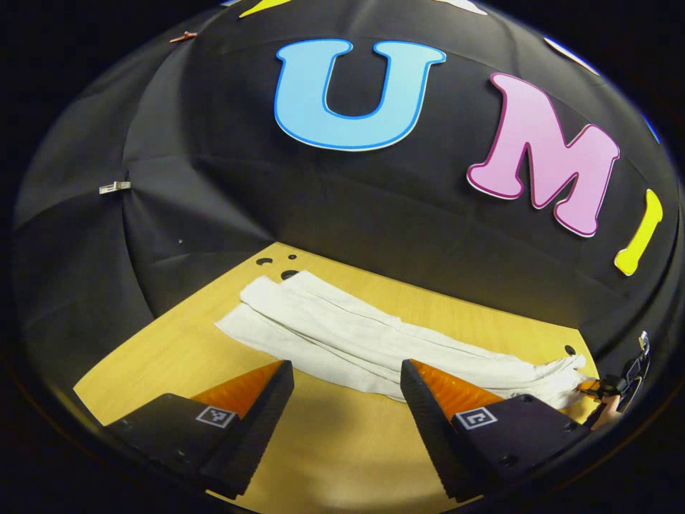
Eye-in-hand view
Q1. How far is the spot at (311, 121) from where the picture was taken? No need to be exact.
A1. 14 inches

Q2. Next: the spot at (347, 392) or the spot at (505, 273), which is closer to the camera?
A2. the spot at (347, 392)

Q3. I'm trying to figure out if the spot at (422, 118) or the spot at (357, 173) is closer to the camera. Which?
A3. the spot at (422, 118)

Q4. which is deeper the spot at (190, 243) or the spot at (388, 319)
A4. the spot at (190, 243)

